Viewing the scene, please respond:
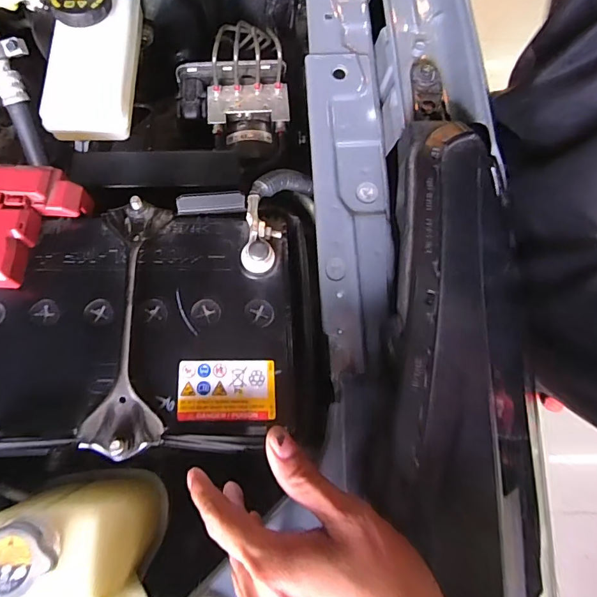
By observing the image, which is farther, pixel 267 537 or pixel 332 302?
pixel 332 302

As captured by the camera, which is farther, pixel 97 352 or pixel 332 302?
pixel 332 302

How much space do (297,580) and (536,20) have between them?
0.65m

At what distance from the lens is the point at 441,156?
31.6 cm

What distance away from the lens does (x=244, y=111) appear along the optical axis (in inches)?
17.65

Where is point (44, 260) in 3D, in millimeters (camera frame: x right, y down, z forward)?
(-203, -30, 320)

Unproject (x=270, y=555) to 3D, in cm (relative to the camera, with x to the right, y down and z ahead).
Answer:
(-1.7, 12.5, 23.4)

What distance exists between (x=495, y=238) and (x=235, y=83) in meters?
0.32

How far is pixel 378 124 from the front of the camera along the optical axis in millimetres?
386

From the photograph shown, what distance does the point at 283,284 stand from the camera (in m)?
0.35

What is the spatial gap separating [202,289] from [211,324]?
1.14 inches

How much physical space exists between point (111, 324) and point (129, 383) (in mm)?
48

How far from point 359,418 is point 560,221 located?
191mm

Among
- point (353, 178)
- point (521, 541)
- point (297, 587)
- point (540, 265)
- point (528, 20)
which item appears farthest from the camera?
point (528, 20)

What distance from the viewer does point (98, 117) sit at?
0.36 meters

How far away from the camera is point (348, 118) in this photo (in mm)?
382

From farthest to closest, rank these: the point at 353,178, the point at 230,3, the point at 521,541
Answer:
the point at 230,3 > the point at 353,178 > the point at 521,541

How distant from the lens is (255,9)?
626 mm

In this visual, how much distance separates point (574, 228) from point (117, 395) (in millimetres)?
312

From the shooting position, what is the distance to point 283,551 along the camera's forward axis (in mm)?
232

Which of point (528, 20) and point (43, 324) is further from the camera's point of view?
point (528, 20)

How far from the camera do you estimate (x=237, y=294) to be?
1.111ft

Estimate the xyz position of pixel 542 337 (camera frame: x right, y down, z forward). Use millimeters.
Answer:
(177, 25, 352)
